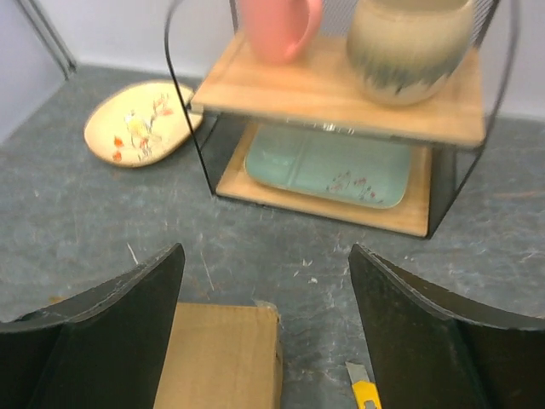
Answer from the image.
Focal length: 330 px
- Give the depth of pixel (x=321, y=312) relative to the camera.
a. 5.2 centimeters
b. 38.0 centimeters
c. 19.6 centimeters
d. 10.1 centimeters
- b.
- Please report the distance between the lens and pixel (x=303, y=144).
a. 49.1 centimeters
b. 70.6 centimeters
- a.
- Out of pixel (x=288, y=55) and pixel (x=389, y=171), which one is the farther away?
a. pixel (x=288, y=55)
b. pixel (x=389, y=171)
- b.
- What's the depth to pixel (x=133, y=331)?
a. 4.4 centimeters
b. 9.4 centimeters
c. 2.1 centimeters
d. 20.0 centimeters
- b.
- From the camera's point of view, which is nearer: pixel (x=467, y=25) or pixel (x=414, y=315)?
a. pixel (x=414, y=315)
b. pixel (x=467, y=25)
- a.
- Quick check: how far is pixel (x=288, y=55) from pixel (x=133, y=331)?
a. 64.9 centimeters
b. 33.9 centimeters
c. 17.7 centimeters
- b.
